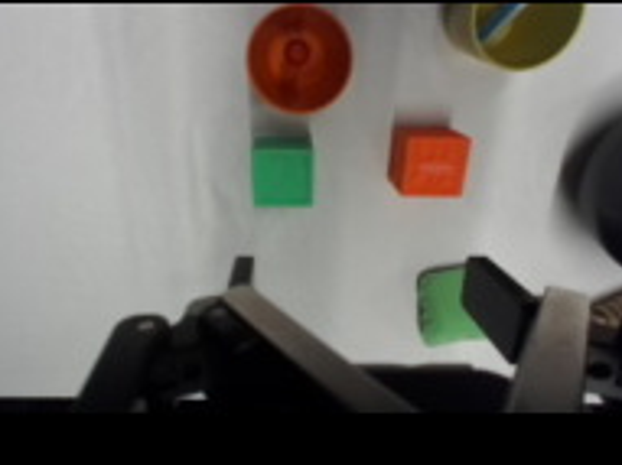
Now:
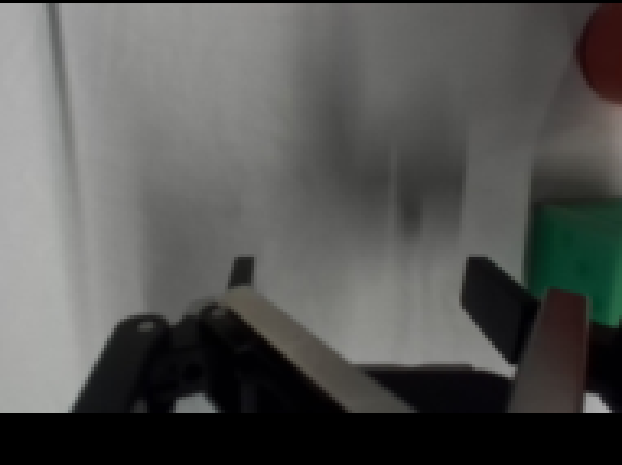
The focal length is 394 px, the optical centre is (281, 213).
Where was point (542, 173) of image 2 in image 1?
[256, 122]
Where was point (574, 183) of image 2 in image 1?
[274, 128]
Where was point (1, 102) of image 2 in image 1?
out of view
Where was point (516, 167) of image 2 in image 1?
[243, 118]
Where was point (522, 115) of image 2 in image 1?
[243, 92]
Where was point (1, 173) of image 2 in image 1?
out of view
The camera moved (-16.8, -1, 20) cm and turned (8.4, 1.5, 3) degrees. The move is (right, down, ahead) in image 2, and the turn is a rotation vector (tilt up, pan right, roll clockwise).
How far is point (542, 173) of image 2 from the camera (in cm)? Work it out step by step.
Same point in image 1: (256, 122)
Lens distortion: small
Corrected for the turn = (256, 122) rotated by (-8.4, -1.5, -3) degrees = (243, 183)
Disparity in x = 243 - 542 = -299 px
Pixels from centre = 243 - 281 = -38 px
Depth = (focal length * move right - pixels from centre * move ahead) / disparity = (394 * (-16.8) - (-38) * 20) / (-299) = (-6619.2 - (-760)) / (-299) = -5859.2 / (-299) = 19.6 cm
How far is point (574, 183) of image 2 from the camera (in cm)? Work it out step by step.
Same point in image 1: (274, 128)
Lens distortion: small
Corrected for the turn = (274, 128) rotated by (-8.4, -1.5, -3) degrees = (261, 188)
Disparity in x = 261 - 574 = -313 px
Pixels from centre = 261 - 281 = -20 px
Depth = (focal length * move right - pixels from centre * move ahead) / disparity = (394 * (-16.8) - (-20) * 20) / (-313) = (-6619.2 - (-400)) / (-313) = -6219.2 / (-313) = 19.9 cm
